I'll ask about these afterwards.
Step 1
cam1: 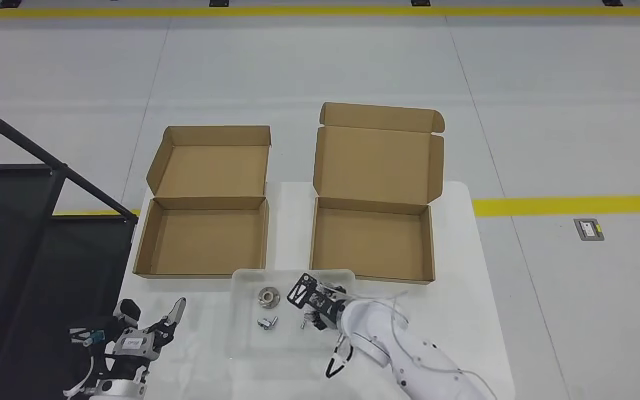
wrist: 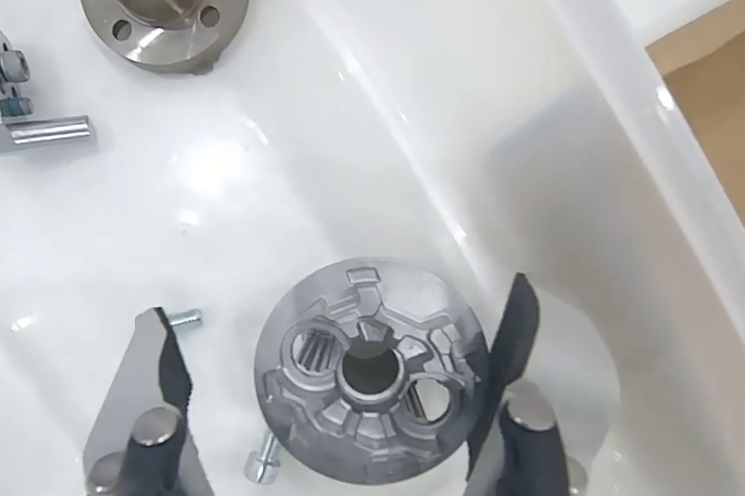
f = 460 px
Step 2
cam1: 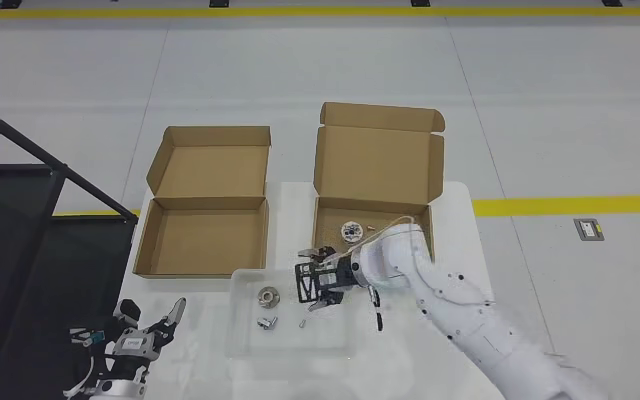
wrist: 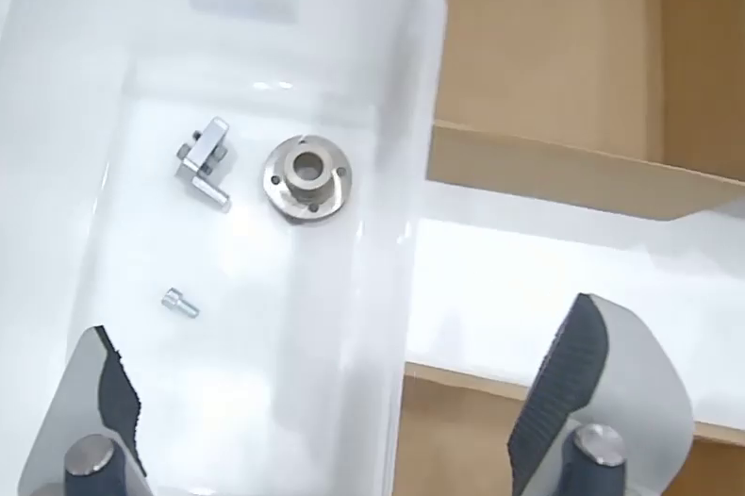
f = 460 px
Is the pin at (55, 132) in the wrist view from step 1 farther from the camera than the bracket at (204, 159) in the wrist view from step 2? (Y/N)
N
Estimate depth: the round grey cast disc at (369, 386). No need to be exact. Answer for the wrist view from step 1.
11 centimetres
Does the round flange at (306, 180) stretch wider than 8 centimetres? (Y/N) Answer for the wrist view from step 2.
N
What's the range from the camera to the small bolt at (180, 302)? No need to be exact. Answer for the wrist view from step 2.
27 centimetres
